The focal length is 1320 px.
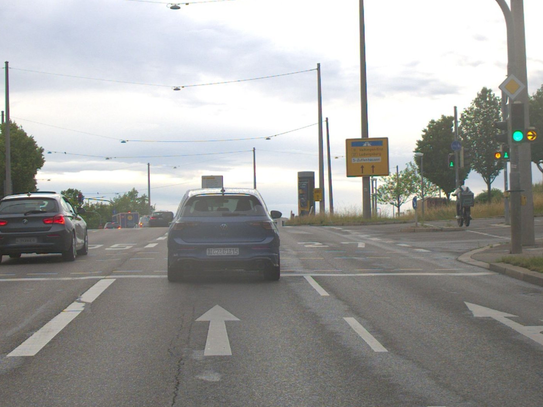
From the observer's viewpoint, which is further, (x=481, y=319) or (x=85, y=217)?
(x=85, y=217)

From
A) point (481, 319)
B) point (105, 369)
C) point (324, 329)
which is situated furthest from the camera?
point (481, 319)

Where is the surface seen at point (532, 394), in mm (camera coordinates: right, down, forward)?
(1899, 1381, 9691)

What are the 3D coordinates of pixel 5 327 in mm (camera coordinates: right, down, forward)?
(-2904, 1347, 14409)

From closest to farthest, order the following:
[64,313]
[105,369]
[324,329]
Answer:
[105,369] < [324,329] < [64,313]

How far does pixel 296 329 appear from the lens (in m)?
14.0

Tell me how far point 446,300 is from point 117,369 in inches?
289

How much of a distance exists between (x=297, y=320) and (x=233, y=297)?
11.4 ft

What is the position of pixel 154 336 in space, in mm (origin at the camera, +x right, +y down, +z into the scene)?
(-1160, 1320, 13159)

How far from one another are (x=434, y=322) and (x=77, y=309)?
458cm

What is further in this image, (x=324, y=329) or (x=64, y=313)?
(x=64, y=313)

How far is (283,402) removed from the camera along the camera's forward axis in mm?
9264

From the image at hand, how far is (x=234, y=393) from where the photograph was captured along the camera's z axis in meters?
9.67

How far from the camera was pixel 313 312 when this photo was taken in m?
15.8

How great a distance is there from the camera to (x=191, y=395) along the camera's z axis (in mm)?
9700

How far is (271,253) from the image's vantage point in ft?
63.4

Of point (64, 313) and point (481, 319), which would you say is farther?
point (64, 313)

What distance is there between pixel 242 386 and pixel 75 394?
1263 millimetres

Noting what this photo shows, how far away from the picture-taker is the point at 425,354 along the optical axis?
1175 cm

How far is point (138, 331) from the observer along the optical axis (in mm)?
13827

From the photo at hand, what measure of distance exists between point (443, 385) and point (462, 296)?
8061 millimetres

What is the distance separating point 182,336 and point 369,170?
49774 mm

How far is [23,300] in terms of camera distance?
1776 cm
